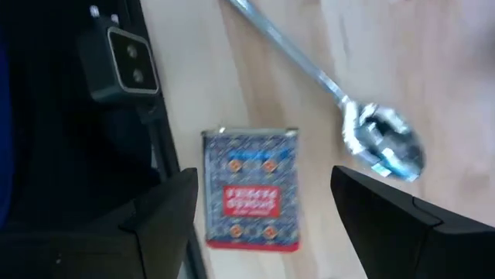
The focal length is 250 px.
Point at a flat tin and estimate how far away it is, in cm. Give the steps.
Location: (251, 190)
Opposite edges: (250, 128), (251, 248)
Size in the image = √((251 − 250)² + (248 − 128)²) = 120 px
True size ≈ 7.9 cm
Distance from the camera = focal length × true size ÷ size in the image = 250 × 7.9 ÷ 120 = 16.5 cm
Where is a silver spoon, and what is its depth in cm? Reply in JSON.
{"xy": [380, 147], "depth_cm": 17.3}
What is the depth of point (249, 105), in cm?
20.2
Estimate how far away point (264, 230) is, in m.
0.17
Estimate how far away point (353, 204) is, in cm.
9.6
